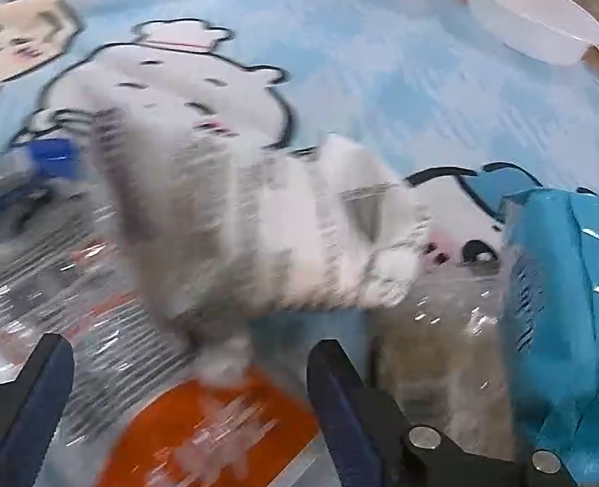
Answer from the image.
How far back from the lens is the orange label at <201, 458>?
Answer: approx. 4.5 inches
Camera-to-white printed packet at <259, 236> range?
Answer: approx. 3.7 inches
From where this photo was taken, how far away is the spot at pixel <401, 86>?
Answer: approx. 9.4 inches
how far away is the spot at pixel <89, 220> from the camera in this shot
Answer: approx. 6.1 inches
